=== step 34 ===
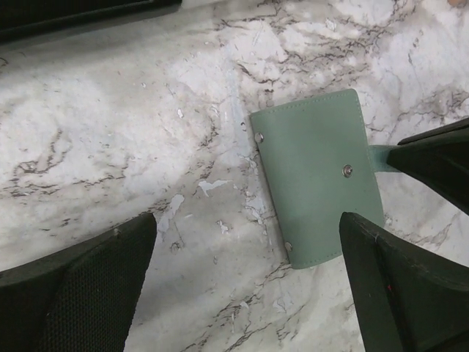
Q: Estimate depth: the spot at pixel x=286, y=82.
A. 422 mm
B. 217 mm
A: B
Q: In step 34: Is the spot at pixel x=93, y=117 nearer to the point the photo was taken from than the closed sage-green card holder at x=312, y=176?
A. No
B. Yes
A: B
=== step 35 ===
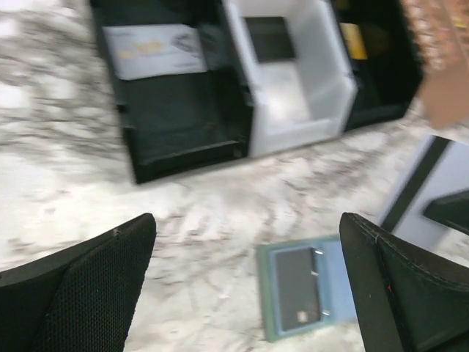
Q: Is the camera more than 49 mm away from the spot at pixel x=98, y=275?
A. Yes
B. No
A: A
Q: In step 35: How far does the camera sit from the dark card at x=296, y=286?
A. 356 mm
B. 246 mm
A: A
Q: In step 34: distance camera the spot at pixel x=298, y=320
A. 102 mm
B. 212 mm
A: B
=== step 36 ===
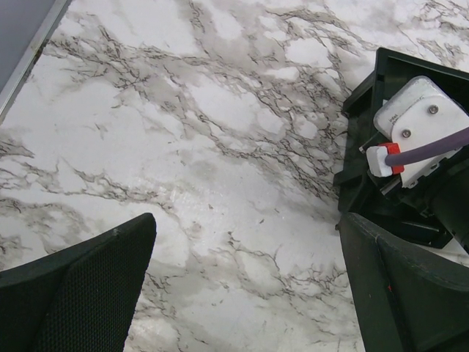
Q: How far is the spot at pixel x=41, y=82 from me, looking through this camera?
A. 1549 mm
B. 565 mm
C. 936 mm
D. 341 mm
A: D
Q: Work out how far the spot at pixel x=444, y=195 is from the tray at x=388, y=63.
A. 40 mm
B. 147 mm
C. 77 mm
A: B
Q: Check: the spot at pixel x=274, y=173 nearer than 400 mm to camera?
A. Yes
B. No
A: A
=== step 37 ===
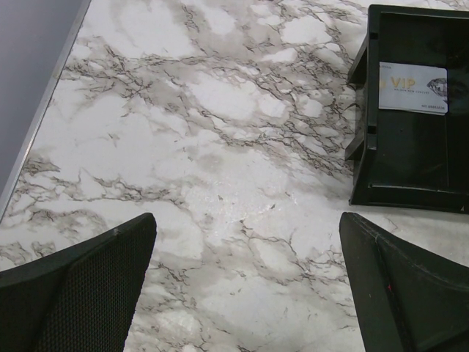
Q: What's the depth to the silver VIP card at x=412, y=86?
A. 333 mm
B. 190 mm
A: A
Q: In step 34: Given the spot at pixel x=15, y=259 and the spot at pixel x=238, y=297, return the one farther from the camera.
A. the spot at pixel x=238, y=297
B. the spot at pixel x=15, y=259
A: A
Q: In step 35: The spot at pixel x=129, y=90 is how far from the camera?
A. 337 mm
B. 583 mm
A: A
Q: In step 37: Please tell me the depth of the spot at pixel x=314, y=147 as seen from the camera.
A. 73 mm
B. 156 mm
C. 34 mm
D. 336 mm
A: D
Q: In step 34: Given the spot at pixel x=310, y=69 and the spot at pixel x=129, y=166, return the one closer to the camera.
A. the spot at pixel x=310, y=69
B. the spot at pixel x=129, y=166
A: B
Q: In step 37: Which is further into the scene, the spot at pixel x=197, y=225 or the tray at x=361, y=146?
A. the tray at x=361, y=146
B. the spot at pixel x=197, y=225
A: B
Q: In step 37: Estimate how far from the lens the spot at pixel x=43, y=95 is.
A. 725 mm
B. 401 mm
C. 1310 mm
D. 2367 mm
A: B
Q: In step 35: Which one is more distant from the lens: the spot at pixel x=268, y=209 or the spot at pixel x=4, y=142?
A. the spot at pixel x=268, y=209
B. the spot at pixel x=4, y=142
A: A
